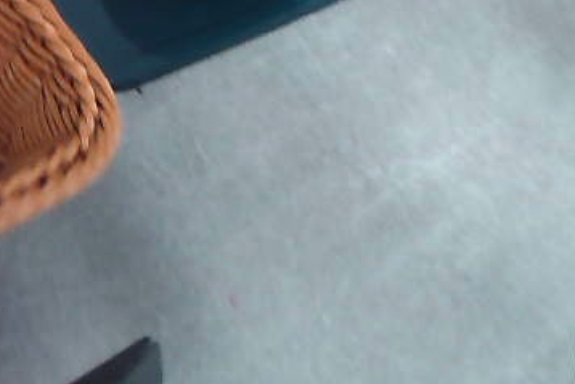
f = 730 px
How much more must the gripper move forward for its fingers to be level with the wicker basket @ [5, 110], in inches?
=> Something like 7.1 in.
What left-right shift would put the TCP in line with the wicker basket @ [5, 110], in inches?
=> 5.8 in left, roughly.
